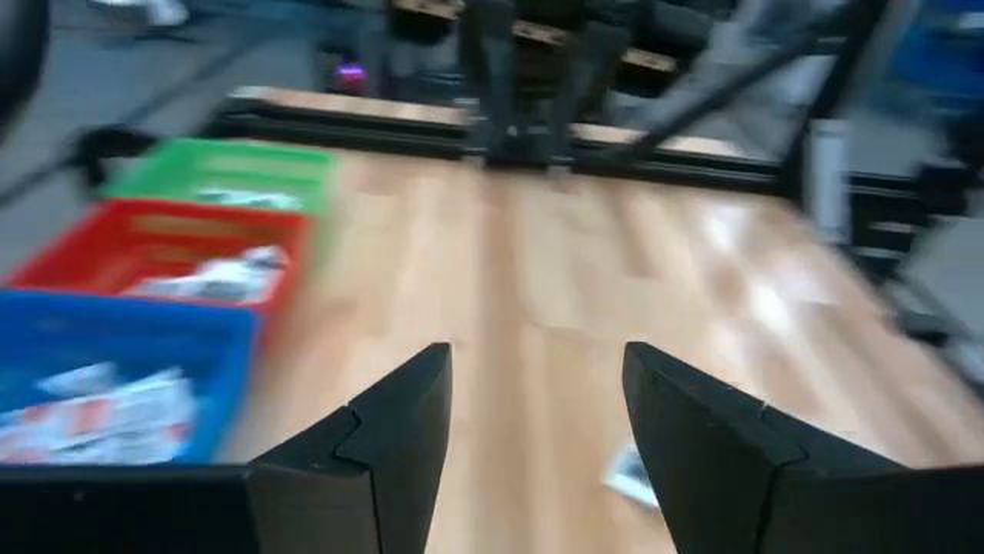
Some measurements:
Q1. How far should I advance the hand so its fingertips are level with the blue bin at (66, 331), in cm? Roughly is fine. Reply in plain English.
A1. In the gripper's forward direction, the gap from the tips to the blue bin at (66, 331) measures 17 cm.

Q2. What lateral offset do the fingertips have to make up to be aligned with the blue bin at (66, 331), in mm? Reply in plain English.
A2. Centering the tool tip on the blue bin at (66, 331) calls for a sideways translation of 271 mm left.

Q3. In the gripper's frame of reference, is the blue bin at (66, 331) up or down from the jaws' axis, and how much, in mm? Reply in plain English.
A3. In the gripper frame, the vertical correction needed to align with the blue bin at (66, 331) is 75 mm down.

